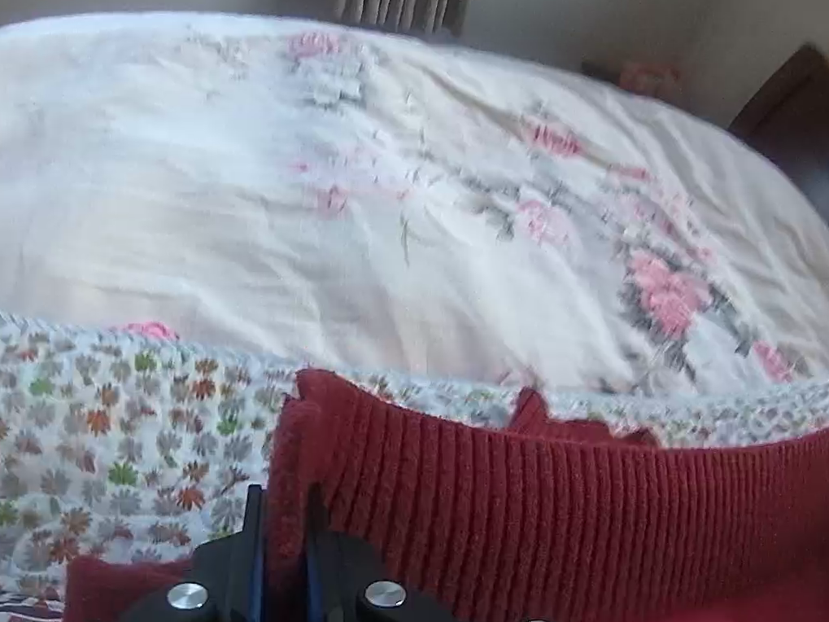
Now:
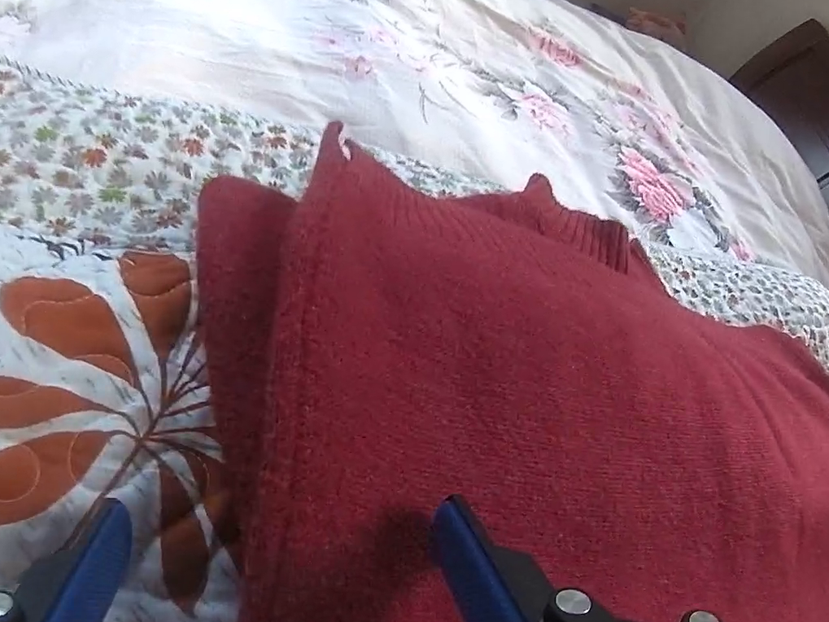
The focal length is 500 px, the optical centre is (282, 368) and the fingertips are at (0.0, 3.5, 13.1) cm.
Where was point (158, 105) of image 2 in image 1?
[62, 352]
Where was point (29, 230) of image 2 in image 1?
out of view
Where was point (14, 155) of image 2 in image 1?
out of view
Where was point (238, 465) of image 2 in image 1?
out of view
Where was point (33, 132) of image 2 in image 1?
out of view
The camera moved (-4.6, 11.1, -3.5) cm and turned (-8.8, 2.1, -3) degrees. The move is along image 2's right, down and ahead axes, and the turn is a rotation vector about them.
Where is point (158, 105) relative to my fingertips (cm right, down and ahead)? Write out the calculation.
Match in image 1: (62, 352)
Lens distortion: too large to triangulate
Estimated depth: about 27.0 cm
Right of the camera: about -7.6 cm
Down from the camera: about -16.2 cm
From the fingertips = (right, down, depth) - fingertips = (-7.6, -16.2, 27.0) - (0.0, 3.5, 13.1) = (-7.6, -19.7, 13.9) cm
Between the fingers? no
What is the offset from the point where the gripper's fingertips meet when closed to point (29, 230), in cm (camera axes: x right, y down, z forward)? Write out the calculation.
Match in image 1: out of view, so can't triangulate
Estimated depth: about 19.3 cm
Right of the camera: about -11.1 cm
Down from the camera: about -6.0 cm
From the fingertips = (right, down, depth) - fingertips = (-11.1, -6.0, 19.3) - (0.0, 3.5, 13.1) = (-11.1, -9.5, 6.2) cm
Between the fingers? no
